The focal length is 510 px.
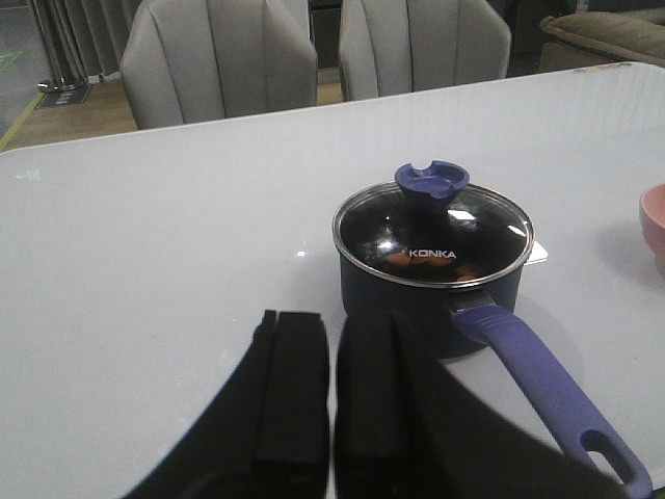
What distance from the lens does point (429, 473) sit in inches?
2.62

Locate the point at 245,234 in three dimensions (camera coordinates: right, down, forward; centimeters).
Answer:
(-10.5, 1.0, 60.9)

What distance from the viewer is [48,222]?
2.141 ft

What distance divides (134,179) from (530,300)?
0.559 metres

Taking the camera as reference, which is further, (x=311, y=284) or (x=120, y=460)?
(x=311, y=284)

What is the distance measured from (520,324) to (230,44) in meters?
1.176

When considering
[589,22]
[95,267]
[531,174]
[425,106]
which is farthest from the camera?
[589,22]

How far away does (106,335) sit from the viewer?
1.570 feet

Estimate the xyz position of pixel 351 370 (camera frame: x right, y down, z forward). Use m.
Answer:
(0.003, 0.026, 0.091)

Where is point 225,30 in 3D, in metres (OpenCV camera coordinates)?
(-0.273, -0.497, 1.302)

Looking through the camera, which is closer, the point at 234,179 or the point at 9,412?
the point at 9,412

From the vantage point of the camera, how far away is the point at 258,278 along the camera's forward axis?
53.6cm

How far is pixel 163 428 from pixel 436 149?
56.0 centimetres

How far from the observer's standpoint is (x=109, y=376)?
0.436 metres

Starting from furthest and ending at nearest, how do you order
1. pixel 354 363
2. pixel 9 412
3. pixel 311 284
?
pixel 311 284 → pixel 9 412 → pixel 354 363

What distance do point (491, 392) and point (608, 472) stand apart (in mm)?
93

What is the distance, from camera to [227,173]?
0.751 meters

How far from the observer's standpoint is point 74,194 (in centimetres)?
71.2

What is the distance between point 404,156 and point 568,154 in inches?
9.28

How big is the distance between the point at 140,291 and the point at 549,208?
481mm

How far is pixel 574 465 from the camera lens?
0.064m

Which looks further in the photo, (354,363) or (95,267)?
(95,267)

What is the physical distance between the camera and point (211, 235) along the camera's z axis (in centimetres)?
61.1
